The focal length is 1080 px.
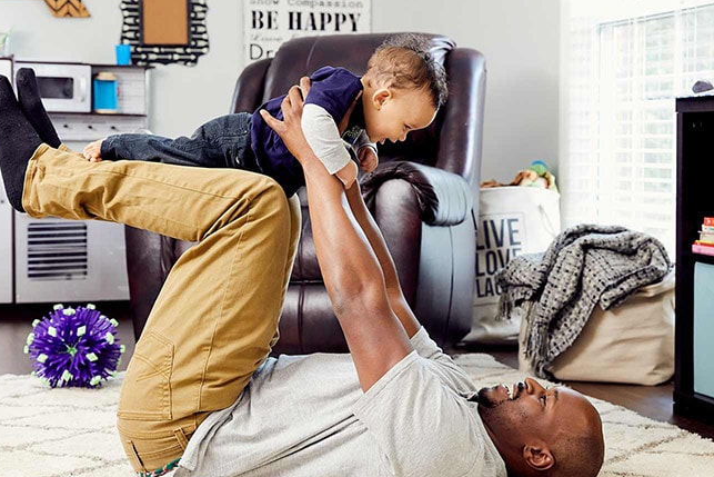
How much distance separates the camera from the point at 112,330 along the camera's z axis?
3.27 meters

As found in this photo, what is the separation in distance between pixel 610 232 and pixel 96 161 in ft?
6.40

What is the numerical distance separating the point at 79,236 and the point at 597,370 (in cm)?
266

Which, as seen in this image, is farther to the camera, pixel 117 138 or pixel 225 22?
pixel 225 22

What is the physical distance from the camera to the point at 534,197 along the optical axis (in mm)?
4228

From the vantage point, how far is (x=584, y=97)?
4.48m

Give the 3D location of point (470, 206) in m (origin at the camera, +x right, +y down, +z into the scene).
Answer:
(0.38, -0.11, 3.66)

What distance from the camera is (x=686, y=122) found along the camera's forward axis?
9.70ft

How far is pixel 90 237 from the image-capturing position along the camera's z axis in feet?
16.6

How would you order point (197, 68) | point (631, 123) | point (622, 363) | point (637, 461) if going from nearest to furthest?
point (637, 461)
point (622, 363)
point (631, 123)
point (197, 68)

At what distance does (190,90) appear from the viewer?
5.50 meters

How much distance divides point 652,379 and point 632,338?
0.14 m

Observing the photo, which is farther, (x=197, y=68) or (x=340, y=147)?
(x=197, y=68)

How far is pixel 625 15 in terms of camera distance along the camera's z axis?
4.19 metres

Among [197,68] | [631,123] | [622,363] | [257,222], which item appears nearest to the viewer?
[257,222]

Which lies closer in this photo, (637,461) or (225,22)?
(637,461)

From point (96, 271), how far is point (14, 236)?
416 mm

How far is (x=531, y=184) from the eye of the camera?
4.39m

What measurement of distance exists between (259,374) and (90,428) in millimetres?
751

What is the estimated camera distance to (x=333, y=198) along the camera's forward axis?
208cm

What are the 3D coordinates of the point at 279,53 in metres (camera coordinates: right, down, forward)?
(-0.31, -0.72, 4.25)

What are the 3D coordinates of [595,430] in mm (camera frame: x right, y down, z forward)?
(457, 368, 2096)

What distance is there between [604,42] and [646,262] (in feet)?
4.30
